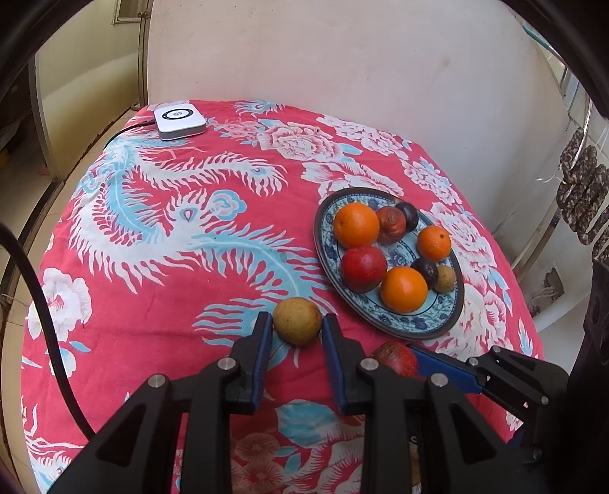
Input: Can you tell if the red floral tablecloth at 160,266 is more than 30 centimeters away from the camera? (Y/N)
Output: N
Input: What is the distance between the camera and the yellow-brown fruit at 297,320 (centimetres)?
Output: approximately 11.4 centimeters
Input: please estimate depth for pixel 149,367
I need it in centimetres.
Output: approximately 9.9 centimeters
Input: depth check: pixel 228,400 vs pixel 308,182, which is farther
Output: pixel 308,182
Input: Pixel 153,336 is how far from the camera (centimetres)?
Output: approximately 10.9 centimeters
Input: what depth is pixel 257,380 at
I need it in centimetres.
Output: approximately 7.5 centimeters
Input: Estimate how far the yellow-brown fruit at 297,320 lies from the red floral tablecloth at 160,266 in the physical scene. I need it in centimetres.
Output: approximately 9.4 centimeters
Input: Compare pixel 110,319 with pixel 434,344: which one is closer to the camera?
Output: pixel 110,319
